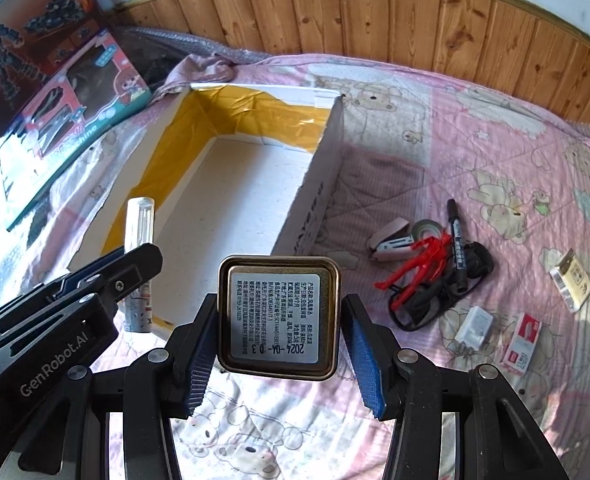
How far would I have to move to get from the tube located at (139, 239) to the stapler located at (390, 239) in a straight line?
Around 26.8 centimetres.
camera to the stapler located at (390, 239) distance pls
Close to 32.5 centimetres.
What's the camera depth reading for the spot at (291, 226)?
Roughly 24.5 centimetres from the viewpoint.
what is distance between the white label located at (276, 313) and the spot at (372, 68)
That's roughly 54.3 centimetres.
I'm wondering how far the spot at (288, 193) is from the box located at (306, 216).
My estimate is 11.8 centimetres.
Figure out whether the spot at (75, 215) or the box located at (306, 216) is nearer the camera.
The box located at (306, 216) is closest.
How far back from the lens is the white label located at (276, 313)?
I'd say 10.3 centimetres.
